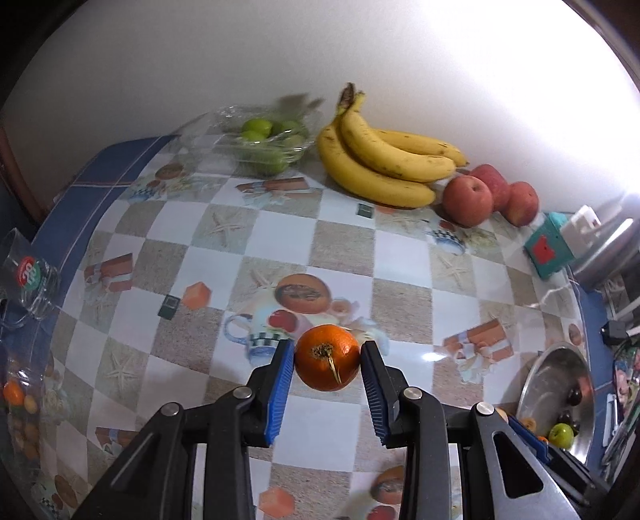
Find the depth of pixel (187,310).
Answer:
About 20.8 centimetres.
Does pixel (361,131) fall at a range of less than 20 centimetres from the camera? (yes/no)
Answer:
No.
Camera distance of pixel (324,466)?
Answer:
About 15.8 centimetres.
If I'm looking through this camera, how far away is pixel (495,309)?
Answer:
About 24.3 centimetres.
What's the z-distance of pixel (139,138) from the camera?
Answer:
About 35.6 centimetres.
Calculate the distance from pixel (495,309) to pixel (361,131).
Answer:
About 26.9 centimetres.
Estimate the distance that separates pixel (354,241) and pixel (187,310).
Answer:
About 18.6 centimetres.
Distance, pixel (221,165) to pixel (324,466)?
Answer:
About 38.6 centimetres.
